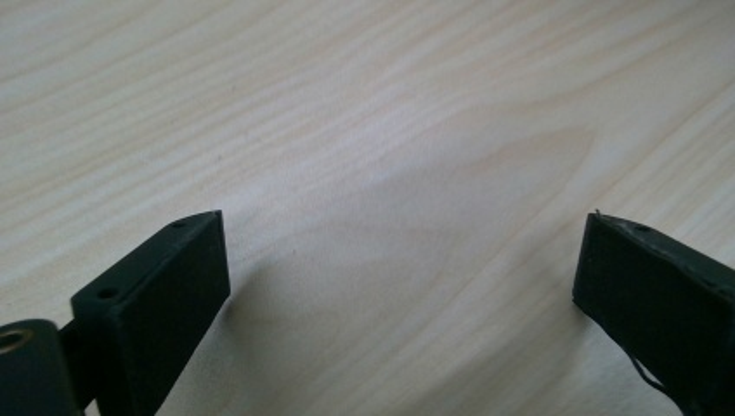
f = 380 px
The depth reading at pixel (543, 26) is 13.5 cm.
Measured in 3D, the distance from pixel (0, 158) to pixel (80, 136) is 2.5 cm.
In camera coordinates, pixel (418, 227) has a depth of 10.8 cm.
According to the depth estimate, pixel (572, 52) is 13.0 cm from the camera.
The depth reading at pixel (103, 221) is 11.2 cm.
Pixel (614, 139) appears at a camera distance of 11.7 cm.
